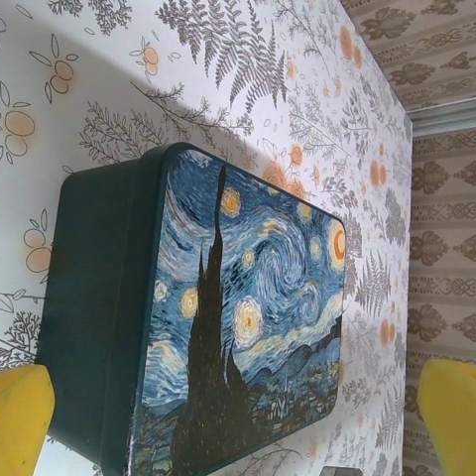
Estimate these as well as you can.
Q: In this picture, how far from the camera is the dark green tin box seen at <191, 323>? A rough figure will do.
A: 0.15 m
